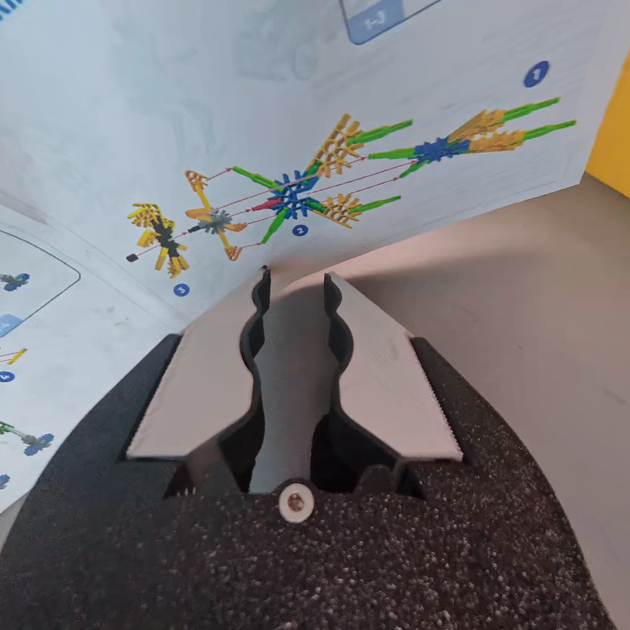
Ranking pixel 501,404 and pixel 247,66 by distance from the camera, which comes out farther?
pixel 501,404
which is deeper pixel 91,24 or pixel 514,210
pixel 514,210
Can you estimate how far pixel 249,36 is from pixel 389,93? Round it.
5 cm
Based on this photo, what's the distance between pixel 91,24 and pixel 501,404? Round it.
19 cm
what is distance between pixel 247,66 and pixel 494,365
Round it.
15 cm
Answer this for the image: pixel 249,36 closer to the camera than pixel 494,365? (Y/N)
Y
What's the camera depth reading for pixel 389,93? Round it.
11 cm
